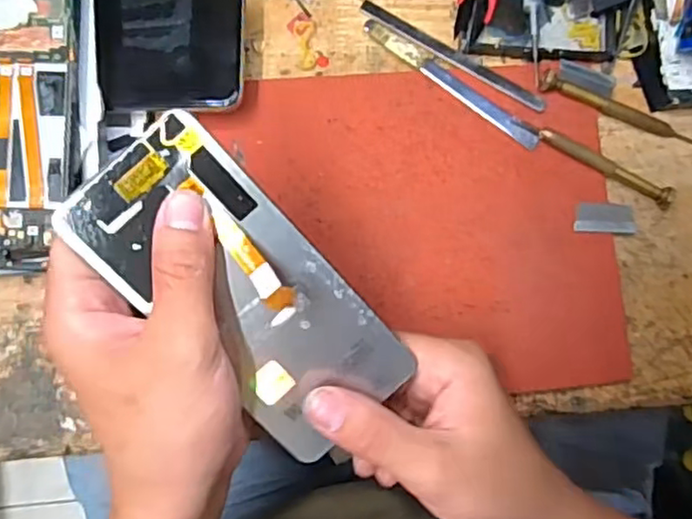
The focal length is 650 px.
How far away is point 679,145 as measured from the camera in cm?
41.3

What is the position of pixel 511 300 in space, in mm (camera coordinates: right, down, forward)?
(100, 25, 386)

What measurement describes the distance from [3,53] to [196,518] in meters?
0.26

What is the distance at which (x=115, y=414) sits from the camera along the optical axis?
0.25 meters

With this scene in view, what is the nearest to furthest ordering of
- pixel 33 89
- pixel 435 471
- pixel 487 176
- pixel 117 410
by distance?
pixel 117 410, pixel 435 471, pixel 33 89, pixel 487 176

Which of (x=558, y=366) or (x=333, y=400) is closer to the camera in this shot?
(x=333, y=400)

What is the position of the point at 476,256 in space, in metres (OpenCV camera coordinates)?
(0.080, -0.002, 0.391)

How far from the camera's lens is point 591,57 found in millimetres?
412

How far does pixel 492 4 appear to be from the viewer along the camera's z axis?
1.312ft

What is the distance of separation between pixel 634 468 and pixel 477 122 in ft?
1.02

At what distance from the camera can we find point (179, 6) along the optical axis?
0.46m

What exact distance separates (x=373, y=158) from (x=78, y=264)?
0.19 metres

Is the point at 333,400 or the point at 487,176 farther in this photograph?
the point at 487,176

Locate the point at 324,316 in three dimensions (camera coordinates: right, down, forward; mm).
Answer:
(-9, 26, 289)

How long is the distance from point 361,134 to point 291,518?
27.2 centimetres

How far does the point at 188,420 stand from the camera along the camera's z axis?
0.25 meters

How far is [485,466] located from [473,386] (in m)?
0.04

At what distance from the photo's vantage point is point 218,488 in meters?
0.28

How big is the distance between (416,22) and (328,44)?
0.06 metres

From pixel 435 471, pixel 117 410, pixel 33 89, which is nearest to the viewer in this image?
pixel 117 410

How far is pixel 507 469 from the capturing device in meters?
0.29

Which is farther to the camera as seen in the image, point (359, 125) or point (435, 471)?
point (359, 125)

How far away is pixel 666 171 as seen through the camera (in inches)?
16.03
